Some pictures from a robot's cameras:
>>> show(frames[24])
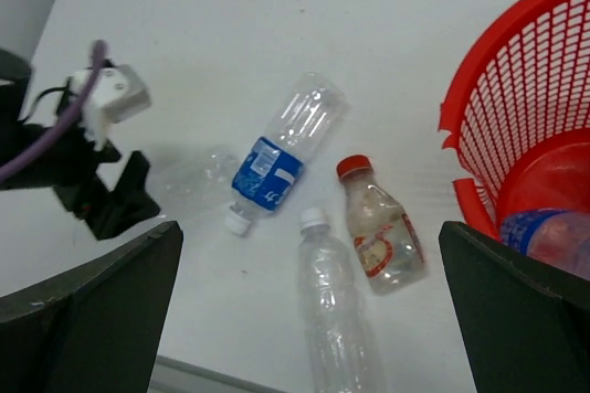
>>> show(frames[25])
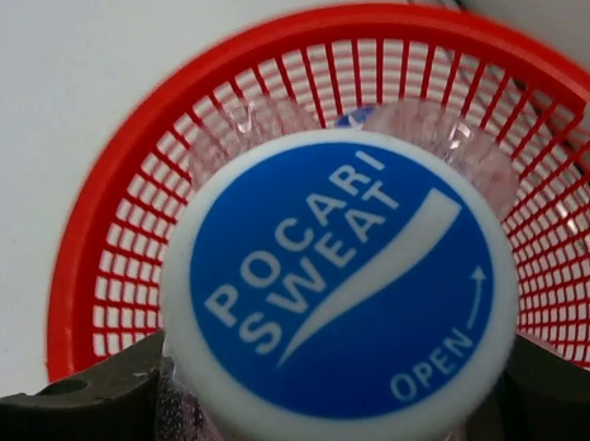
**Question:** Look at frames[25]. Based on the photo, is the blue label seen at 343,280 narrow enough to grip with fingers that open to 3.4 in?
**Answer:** Yes

